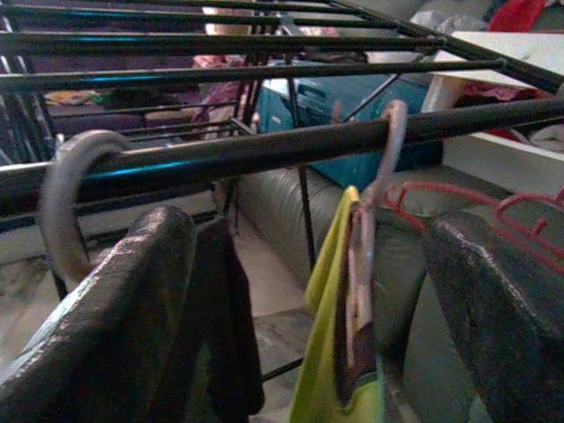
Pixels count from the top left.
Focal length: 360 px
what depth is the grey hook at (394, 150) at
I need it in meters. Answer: About 0.180 meters from the camera.
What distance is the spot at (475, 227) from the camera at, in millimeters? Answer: It's roughly 86 millimeters from the lens.
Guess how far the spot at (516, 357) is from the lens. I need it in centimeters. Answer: Somewhere near 6.3 centimeters.
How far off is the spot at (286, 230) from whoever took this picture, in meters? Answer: I'd estimate 1.056 meters.
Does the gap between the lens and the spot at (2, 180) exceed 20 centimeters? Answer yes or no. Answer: No
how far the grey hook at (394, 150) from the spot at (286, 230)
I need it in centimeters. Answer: I'd say 88.1 centimeters.
